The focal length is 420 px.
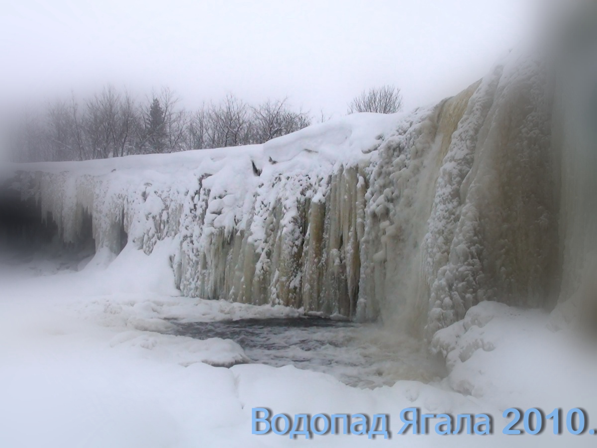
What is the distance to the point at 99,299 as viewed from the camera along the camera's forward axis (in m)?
7.57

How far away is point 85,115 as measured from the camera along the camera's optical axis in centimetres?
586

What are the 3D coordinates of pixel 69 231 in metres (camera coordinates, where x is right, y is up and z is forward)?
(-6.58, -0.22, 11.96)

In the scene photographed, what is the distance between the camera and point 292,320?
265 inches

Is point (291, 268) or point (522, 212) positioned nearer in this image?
point (522, 212)

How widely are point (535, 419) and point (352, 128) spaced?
232 inches

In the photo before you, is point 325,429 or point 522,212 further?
point 522,212

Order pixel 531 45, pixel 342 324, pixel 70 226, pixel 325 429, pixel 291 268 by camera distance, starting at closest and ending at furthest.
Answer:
pixel 325 429
pixel 531 45
pixel 342 324
pixel 291 268
pixel 70 226

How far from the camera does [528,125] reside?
12.1 ft

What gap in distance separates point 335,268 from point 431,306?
9.17 ft

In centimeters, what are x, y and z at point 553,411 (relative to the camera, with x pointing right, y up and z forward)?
(127, -93, 207)

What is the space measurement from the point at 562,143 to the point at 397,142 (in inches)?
117

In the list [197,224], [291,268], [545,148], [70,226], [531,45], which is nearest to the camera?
[531,45]

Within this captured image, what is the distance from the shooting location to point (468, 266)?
395cm

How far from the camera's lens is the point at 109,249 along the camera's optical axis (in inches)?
437

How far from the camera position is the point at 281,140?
8664mm

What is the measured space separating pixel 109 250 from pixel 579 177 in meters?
10.8

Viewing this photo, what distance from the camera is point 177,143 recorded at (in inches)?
839

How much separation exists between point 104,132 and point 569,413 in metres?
12.0

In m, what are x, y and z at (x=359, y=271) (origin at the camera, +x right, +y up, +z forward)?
(0.97, -0.74, 6.53)

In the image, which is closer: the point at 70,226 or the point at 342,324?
the point at 342,324

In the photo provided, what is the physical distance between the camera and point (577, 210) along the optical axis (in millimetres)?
2963

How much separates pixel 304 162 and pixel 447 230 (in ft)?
13.9
